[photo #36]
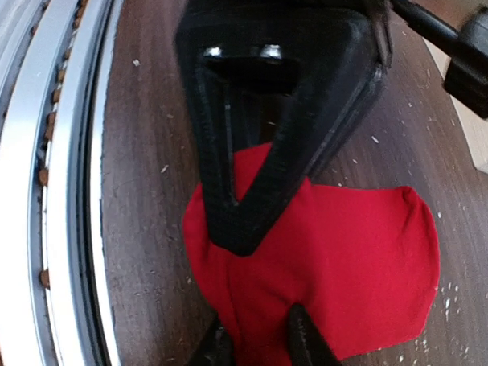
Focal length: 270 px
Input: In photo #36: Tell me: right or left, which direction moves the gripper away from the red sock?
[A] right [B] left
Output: B
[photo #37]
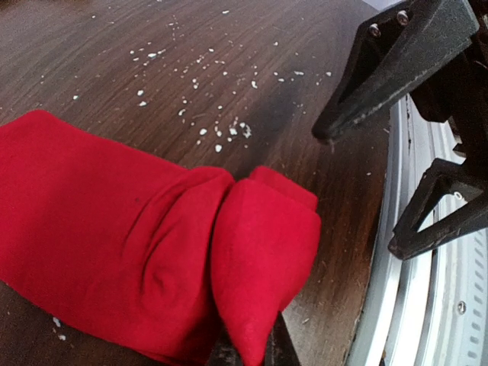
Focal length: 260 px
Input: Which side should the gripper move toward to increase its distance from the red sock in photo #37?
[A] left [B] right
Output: B
